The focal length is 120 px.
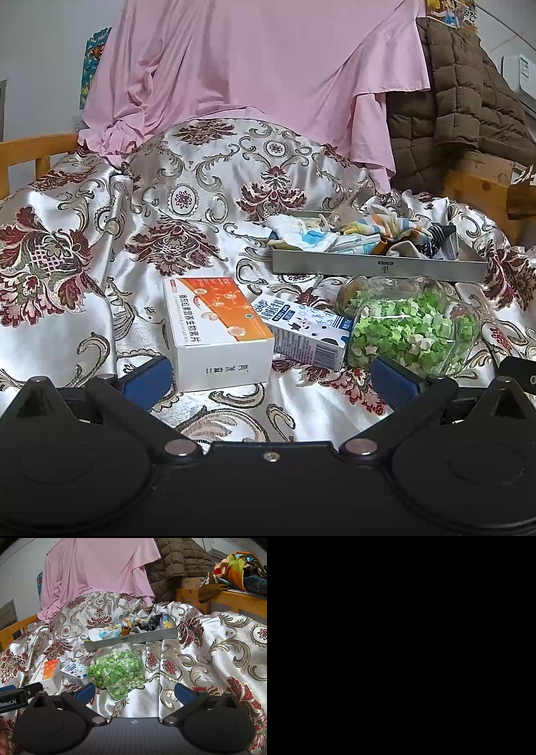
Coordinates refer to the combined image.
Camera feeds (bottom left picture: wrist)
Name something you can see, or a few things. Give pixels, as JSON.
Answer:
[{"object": "glass jar", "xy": [117, 670]}, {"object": "metal tray", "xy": [132, 640]}]

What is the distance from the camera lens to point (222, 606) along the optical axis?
1.230ft

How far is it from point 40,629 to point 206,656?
2.500 feet

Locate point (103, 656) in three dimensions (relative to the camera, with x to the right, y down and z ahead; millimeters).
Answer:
(-83, 6, 316)

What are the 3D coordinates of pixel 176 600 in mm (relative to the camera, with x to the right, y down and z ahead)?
(282, -362, 748)

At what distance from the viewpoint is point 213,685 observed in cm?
21.1

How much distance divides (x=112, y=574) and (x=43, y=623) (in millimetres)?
739

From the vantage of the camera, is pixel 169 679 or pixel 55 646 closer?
pixel 169 679

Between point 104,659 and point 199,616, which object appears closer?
point 104,659

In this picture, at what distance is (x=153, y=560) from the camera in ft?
2.221

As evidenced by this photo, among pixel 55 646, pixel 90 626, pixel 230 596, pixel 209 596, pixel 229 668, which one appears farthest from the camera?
pixel 90 626

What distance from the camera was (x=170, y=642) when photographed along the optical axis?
382 millimetres

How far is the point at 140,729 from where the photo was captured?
1.94 inches

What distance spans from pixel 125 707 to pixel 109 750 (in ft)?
0.606

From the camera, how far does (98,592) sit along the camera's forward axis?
799mm

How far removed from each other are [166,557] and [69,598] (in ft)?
3.036

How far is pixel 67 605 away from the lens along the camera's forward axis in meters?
0.755

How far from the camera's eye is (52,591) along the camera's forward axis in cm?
94.1
